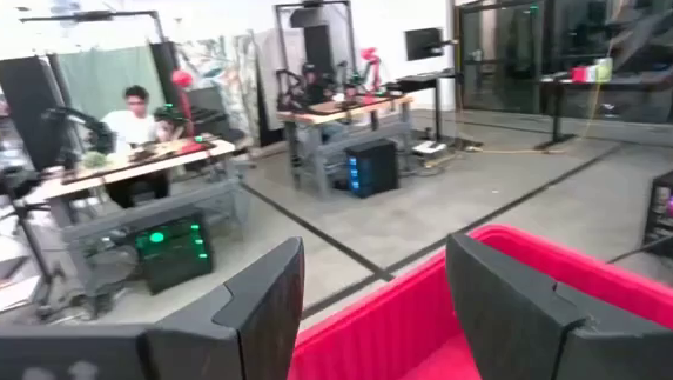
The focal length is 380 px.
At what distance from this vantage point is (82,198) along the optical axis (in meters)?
2.56

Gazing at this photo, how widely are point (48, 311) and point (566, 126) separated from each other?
541.3 centimetres

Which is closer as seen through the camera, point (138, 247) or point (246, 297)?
point (246, 297)

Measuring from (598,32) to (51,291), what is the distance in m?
5.86

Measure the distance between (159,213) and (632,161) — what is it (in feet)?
13.61

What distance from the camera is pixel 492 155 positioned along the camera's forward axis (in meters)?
4.28

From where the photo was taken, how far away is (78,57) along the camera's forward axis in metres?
3.49

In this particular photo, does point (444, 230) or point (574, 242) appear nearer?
point (574, 242)

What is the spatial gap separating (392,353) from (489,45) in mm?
5743

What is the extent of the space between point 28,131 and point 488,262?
11.430ft

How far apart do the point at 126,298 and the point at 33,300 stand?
1.714ft

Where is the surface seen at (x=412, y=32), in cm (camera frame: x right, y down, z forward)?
(80.7, -166.1, 397.4)

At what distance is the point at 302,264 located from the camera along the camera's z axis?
0.325ft

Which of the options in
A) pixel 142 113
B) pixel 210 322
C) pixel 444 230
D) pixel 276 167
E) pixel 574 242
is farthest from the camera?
pixel 276 167

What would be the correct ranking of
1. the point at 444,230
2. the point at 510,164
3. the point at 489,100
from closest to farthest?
the point at 444,230 → the point at 510,164 → the point at 489,100

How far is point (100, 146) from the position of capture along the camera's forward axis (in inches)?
108.27

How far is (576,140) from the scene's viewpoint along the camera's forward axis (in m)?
4.36

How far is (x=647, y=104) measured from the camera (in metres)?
3.96

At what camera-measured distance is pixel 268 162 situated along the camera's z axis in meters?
5.14

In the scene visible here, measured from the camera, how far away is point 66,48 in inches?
134.95

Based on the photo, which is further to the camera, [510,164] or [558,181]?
[510,164]

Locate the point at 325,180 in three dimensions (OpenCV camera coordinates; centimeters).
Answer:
(-10.0, -9.0, 366.0)

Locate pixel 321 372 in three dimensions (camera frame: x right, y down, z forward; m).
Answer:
(-0.022, 0.264, 0.552)
